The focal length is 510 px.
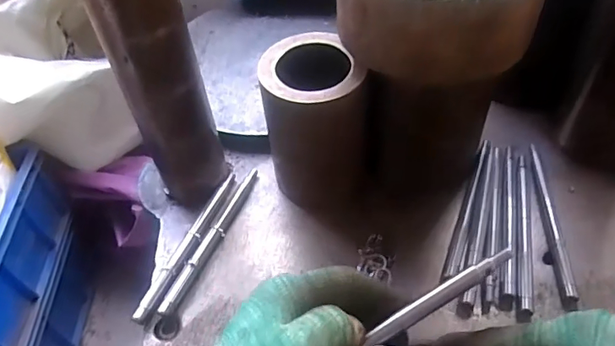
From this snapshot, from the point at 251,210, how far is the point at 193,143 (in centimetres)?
8.5

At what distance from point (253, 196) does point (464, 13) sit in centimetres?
26.6

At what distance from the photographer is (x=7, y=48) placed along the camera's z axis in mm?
772

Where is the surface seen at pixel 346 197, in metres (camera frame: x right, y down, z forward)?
(0.036, 0.022, 0.461)

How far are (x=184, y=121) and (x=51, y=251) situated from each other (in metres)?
0.51

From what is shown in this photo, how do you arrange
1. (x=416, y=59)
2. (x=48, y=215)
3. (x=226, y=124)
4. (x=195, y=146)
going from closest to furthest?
(x=416, y=59)
(x=195, y=146)
(x=226, y=124)
(x=48, y=215)

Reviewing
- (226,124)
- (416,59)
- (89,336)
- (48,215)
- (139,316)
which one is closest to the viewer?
(416,59)

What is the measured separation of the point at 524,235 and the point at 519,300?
0.06 m

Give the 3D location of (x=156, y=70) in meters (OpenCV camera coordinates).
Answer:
(-0.113, -0.077, 0.379)

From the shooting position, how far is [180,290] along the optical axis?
42.1cm

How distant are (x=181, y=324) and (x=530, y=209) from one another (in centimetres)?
32.0

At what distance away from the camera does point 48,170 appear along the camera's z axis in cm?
80.0

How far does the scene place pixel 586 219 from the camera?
44.7 cm

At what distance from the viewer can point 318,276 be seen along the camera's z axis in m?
0.29

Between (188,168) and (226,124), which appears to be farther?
(226,124)

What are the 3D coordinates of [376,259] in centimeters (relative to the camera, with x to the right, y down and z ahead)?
(5.8, 7.3, 42.8)

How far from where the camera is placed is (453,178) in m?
0.47

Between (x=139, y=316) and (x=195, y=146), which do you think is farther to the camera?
(x=195, y=146)

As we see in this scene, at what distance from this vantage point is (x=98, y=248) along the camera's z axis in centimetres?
93.8

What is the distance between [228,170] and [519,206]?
27.8 cm

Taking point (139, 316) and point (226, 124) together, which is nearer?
point (139, 316)

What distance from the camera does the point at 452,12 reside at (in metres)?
0.31

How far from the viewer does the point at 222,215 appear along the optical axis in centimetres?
47.1
